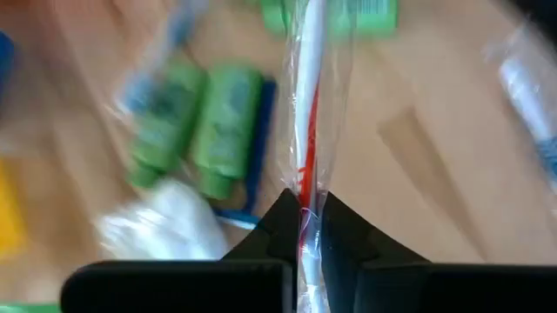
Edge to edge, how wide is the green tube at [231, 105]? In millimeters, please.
38 millimeters
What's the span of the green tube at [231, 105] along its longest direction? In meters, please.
It comes to about 0.095 meters.
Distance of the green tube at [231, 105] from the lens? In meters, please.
Maybe 0.195 meters.
